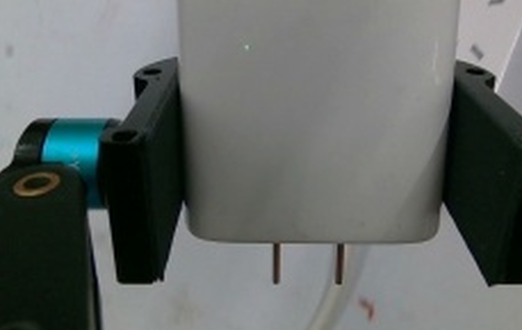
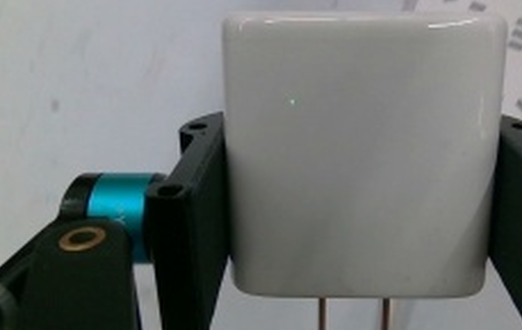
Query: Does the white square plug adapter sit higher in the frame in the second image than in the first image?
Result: No
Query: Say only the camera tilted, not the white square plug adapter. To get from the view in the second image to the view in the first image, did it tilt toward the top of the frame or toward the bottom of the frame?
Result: Toward the bottom of the frame
